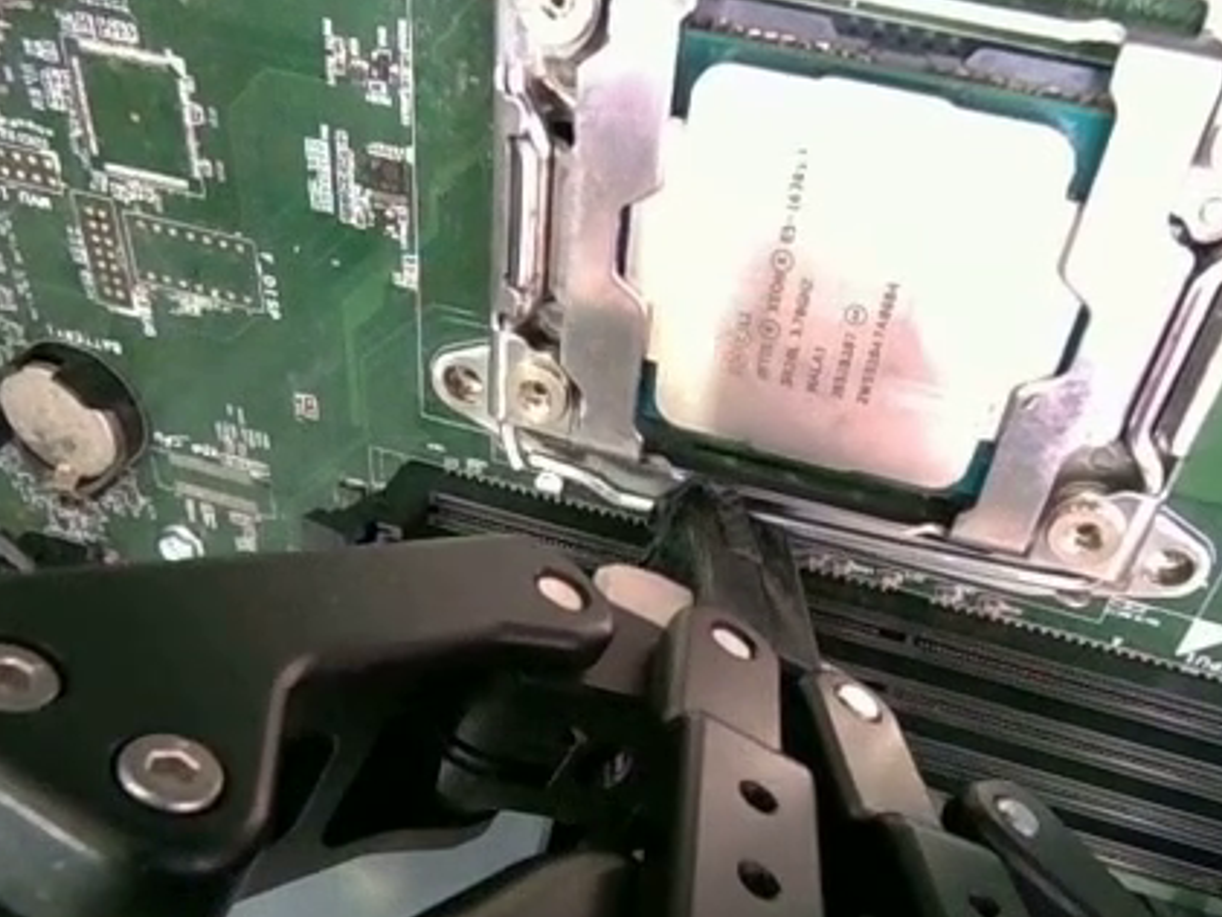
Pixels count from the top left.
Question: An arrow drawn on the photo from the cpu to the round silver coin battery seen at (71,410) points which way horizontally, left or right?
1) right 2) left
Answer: 2) left

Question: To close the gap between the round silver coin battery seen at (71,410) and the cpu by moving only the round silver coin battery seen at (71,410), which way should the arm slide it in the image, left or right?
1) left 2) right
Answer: 2) right

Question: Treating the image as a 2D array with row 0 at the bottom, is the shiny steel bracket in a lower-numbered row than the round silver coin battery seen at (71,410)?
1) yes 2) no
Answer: 2) no

